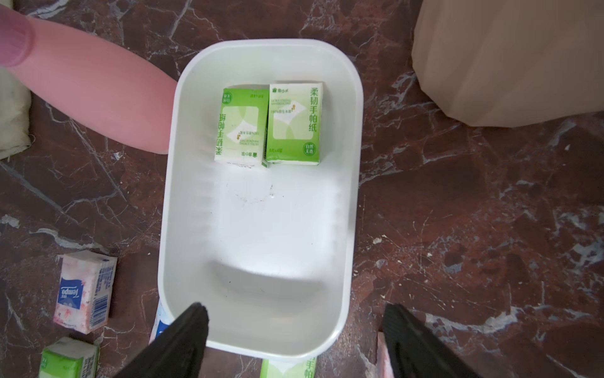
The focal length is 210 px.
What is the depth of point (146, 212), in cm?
26.3
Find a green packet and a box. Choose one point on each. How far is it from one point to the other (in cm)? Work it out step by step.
Green packet: pixel (70, 358), depth: about 24.1 cm
Box: pixel (294, 106), depth: about 20.8 cm
Offset in the image plane: about 36.1 cm
Depth offset = 24.1 - 20.8 = 3.3 cm
Distance = sqrt(offset in the image plane^2 + depth offset^2) = sqrt(36.1^2 + 3.3^2) = 36.3 cm
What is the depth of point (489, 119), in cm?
18.6
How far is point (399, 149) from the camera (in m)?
0.225
